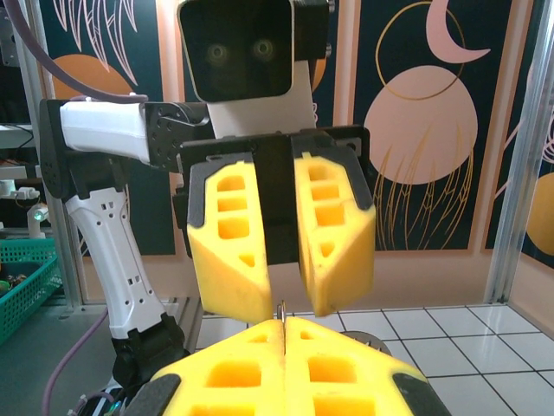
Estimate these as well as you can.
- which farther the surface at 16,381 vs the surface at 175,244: The surface at 175,244
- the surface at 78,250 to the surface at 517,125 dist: 1010 millimeters
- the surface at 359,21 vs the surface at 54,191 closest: The surface at 54,191
